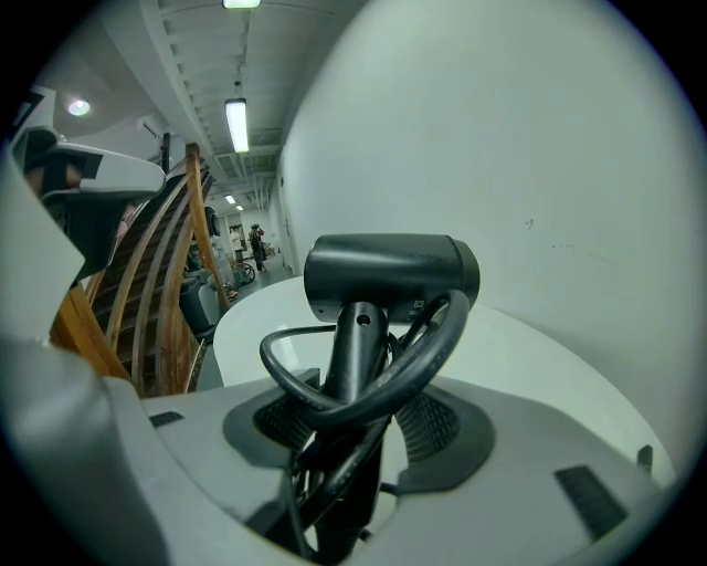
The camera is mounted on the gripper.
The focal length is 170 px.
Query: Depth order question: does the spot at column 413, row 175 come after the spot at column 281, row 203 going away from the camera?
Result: no
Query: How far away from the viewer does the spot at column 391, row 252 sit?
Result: 10.4 centimeters
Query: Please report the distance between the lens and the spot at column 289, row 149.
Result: 173.7 centimeters
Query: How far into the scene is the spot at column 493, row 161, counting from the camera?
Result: 25.9 centimeters
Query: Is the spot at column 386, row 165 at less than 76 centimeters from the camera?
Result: yes
